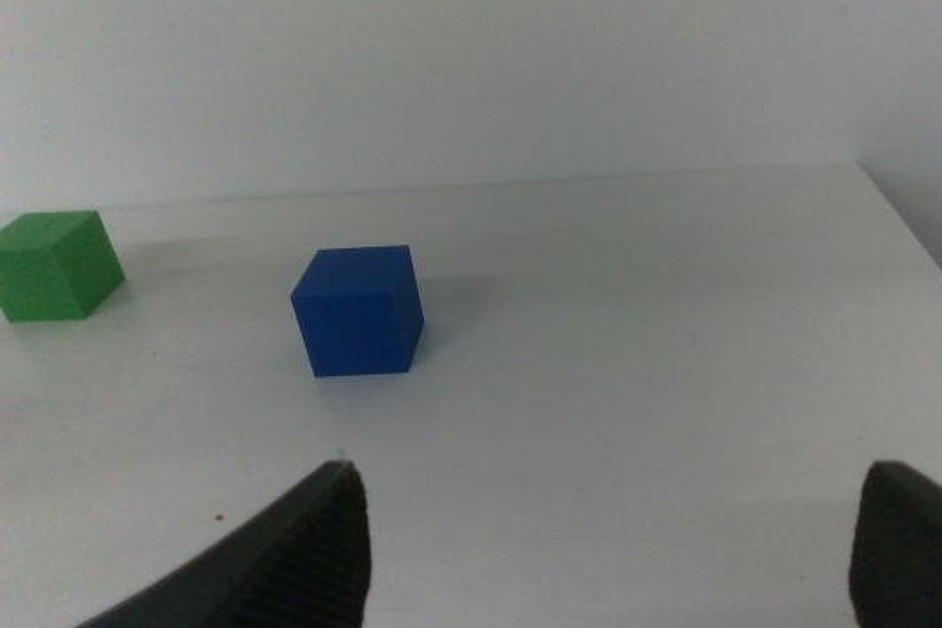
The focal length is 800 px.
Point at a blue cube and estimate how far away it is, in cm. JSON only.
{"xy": [359, 309], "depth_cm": 40.3}
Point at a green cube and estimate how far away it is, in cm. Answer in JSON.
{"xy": [57, 263], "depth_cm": 47.9}
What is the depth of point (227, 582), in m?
0.082
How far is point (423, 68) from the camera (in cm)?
58.6
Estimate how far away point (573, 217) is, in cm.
58.0
